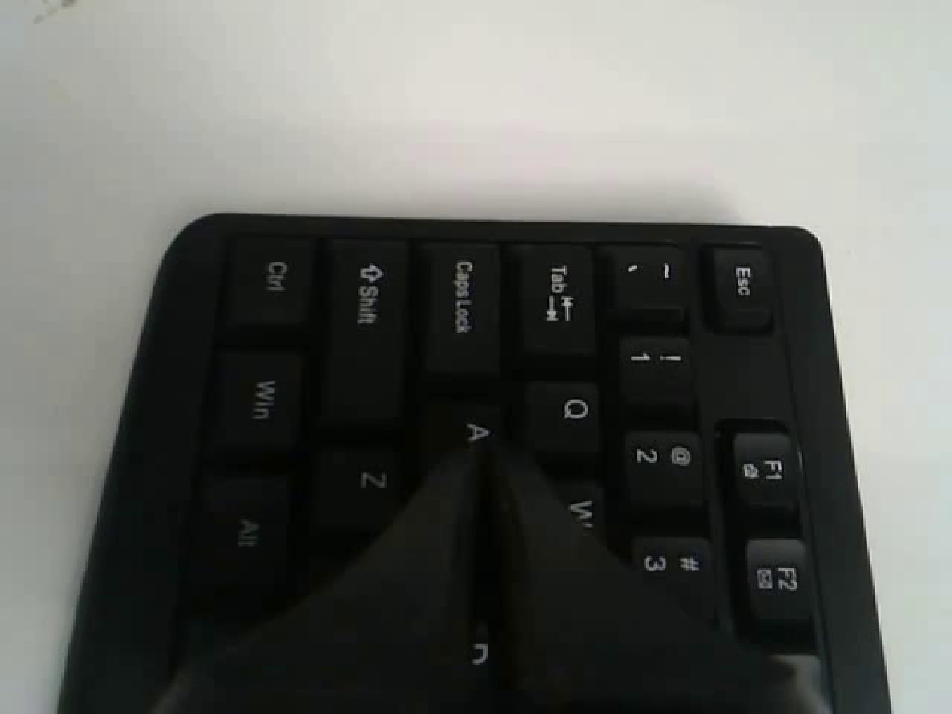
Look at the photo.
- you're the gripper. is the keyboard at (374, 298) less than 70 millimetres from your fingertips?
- yes
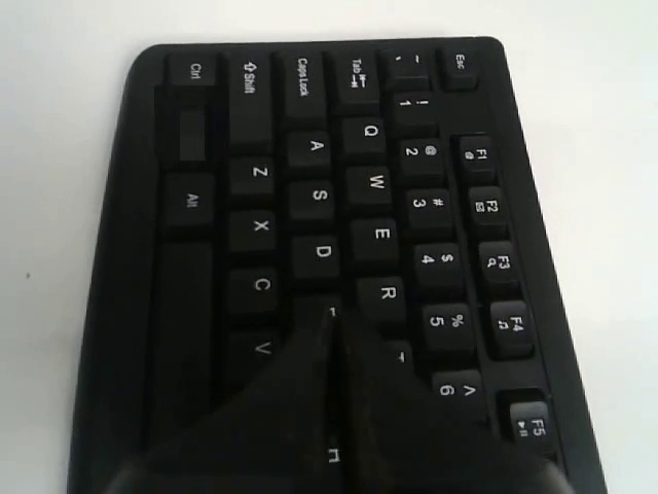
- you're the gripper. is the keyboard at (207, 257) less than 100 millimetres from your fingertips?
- yes
